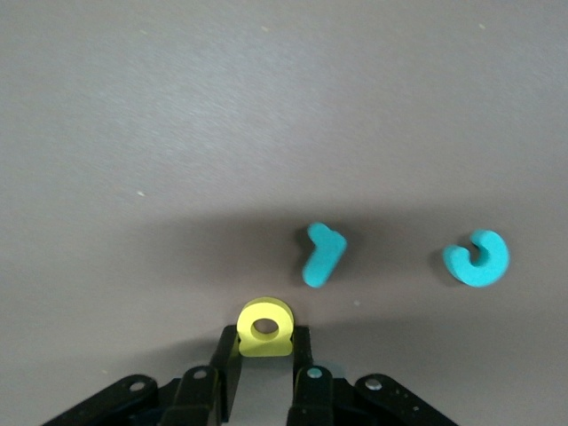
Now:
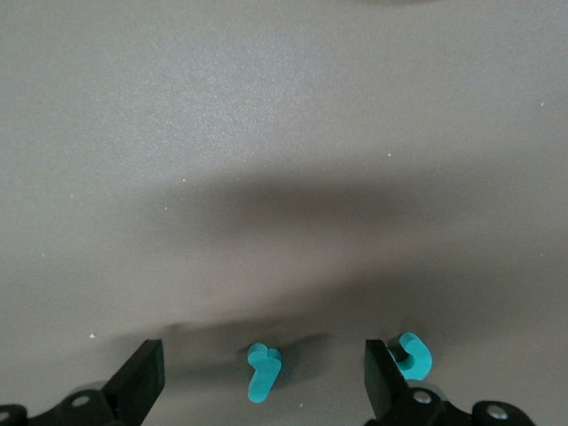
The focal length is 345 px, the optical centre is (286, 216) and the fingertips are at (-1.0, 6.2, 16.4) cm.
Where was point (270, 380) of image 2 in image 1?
[331, 261]
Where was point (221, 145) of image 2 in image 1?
out of view
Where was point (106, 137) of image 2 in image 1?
out of view
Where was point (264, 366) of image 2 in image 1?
[326, 242]
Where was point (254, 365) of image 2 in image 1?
[315, 240]
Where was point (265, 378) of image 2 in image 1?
[326, 259]
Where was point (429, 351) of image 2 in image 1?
[507, 248]
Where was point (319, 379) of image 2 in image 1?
[381, 277]
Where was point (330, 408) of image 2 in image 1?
[388, 313]
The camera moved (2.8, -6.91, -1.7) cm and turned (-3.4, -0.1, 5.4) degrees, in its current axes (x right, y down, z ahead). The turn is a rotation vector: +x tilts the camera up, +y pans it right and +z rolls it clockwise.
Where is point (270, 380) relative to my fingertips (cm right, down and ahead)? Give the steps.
Same point in image 1: (331, 261)
Lens distortion: small
With the camera's turn undone = (331, 261) rotated by (3.4, 0.1, -5.4) degrees = (334, 236)
Parallax in y = 236 - 380 = -144 px
Pixels from centre = 236 - 216 = 20 px
Depth = (focal length * move down - pixels from centre * move ahead) / parallax = (345 * (-6.91) - 20 * (-1.7)) / (-144) = (-2383.95 - (-34)) / (-144) = -2349.95 / (-144) = 16.3 cm
Right of the camera = (x - centre x) * depth / focal length = (270 - 286) * 16.3 / 345 = -0.8 cm
Down from the camera = (y - centre y) * depth / focal length = (380 - 216) * 16.3 / 345 = 7.7 cm
Offset = (right, down, depth) - fingertips = (-0.8, 7.7, 16.3) - (-1.0, 6.2, 16.4) = (0.2, 1.5, -0.1) cm
Would closing now pinch that exact spot? maybe
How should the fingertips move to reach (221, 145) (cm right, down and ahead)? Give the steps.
Same point in image 1: out of view, so can't triangulate
Estimated depth: about 15.0 cm
Right of the camera = (x - centre x) * depth / focal length = (221 - 286) * 15.0 / 345 = -2.8 cm
Down from the camera = (y - centre y) * depth / focal length = (145 - 216) * 15.0 / 345 = -3.1 cm
Offset = (right, down, depth) - fingertips = (-2.8, -3.1, 15.0) - (-1.0, 6.2, 16.4) = (-1.8, -9.3, -1.4) cm
Would closing now pinch that exact spot? no
